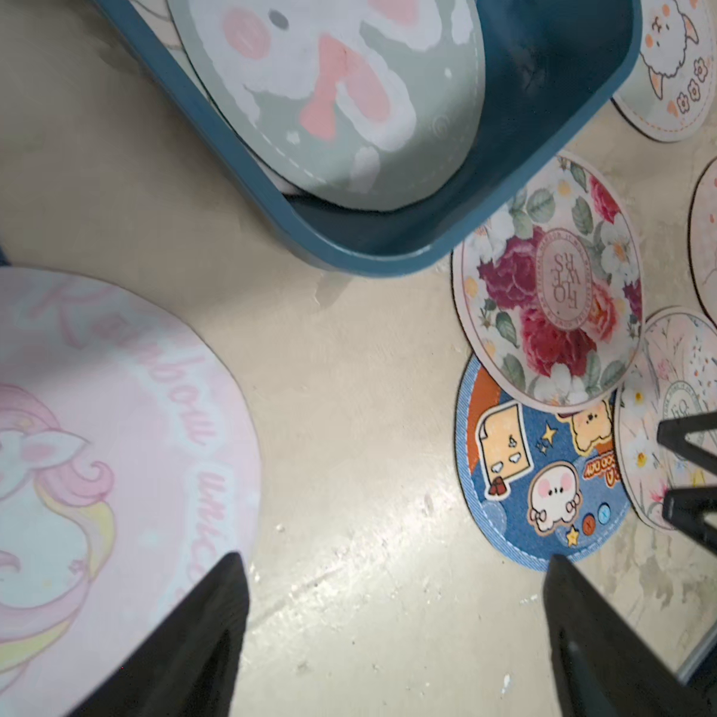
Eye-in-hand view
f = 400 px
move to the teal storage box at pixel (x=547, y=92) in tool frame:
right by 0.086 m / up by 0.109 m / forward by 0.232 m
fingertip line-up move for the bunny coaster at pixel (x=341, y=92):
left by 0.036 m / up by 0.105 m
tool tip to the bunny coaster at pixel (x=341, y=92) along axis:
0.176 m
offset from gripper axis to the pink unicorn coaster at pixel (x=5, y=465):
left by 0.161 m / down by 0.022 m
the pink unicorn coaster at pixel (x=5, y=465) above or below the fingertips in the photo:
above
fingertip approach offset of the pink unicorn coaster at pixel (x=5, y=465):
0.060 m
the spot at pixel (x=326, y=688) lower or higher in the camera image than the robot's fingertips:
lower
